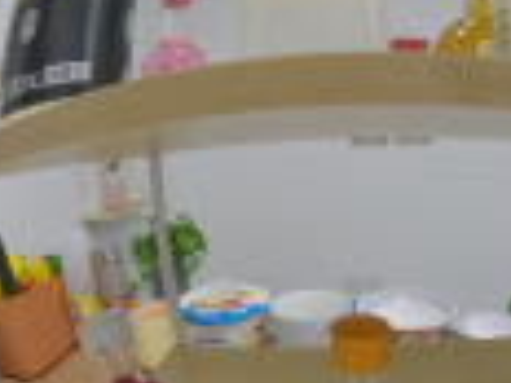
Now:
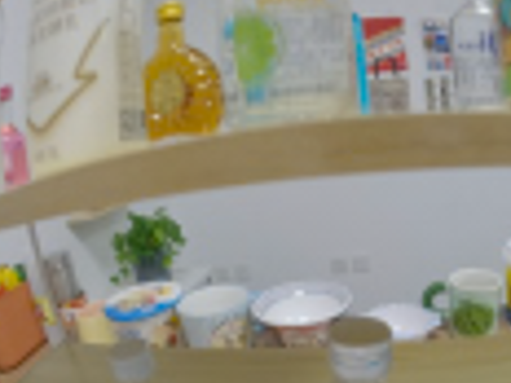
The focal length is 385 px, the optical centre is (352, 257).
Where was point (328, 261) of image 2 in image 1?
[341, 278]
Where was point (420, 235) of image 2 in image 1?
[434, 255]
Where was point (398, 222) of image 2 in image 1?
[414, 241]
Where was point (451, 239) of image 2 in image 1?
[464, 261]
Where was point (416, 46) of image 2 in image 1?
hidden
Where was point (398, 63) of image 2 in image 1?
hidden
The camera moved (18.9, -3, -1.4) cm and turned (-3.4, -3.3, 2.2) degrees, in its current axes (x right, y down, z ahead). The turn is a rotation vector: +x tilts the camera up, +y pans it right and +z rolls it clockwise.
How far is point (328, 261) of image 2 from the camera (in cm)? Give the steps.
Match in image 1: (341, 278)
Lens distortion: small
Corrected for the turn = (341, 278) rotated by (3.4, 3.3, -2.2) degrees = (364, 255)
Shift in x = 364 - 328 = 36 px
Pixels from centre = 364 - 352 = 12 px
Depth = (focal length · move right - pixels from centre · move ahead) / shift = (385 · 18.9 - 12 · (-1.4)) / 36 = (7276.5 - (-16.8)) / 36 = 7293.3 / 36 = 202.6 cm
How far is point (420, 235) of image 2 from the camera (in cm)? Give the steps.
Match in image 1: (434, 255)
Lens distortion: small
Corrected for the turn = (434, 255) rotated by (3.4, 3.3, -2.2) degrees = (457, 228)
Shift in x = 457 - 420 = 37 px
Pixels from centre = 457 - 352 = 105 px
Depth = (focal length · move right - pixels from centre · move ahead) / shift = (385 · 18.9 - 105 · (-1.4)) / 37 = (7276.5 - (-147)) / 37 = 7423.5 / 37 = 200.6 cm
